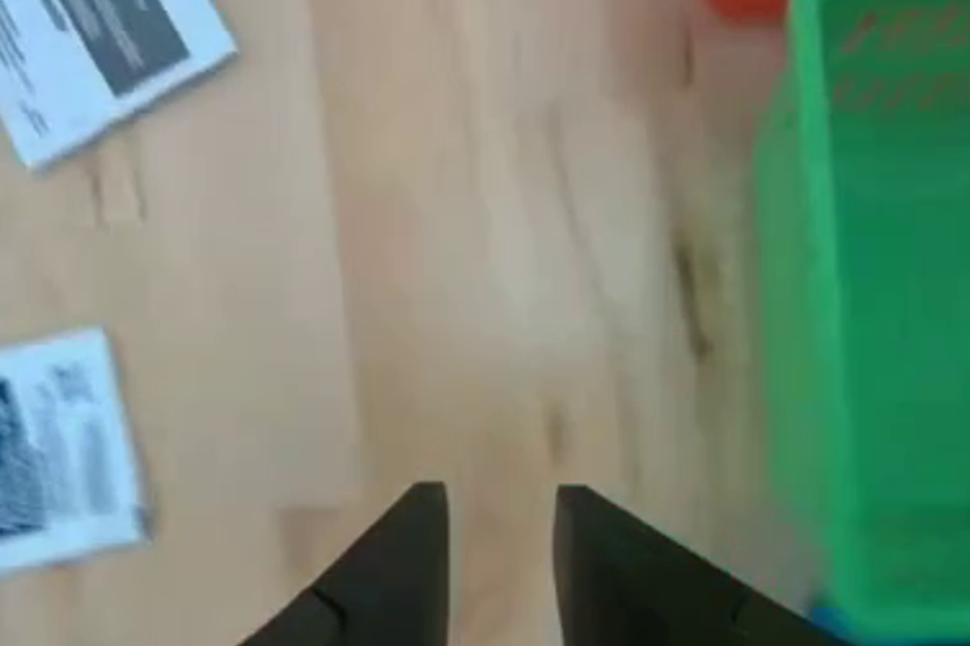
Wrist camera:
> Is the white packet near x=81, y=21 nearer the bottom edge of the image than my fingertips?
No.
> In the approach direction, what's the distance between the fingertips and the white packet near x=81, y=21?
Approx. 11.4 cm.
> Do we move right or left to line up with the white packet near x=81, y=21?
Left.
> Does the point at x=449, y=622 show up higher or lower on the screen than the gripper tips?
Lower.
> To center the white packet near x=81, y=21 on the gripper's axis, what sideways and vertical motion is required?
Left 9.1 cm and up 6.5 cm.
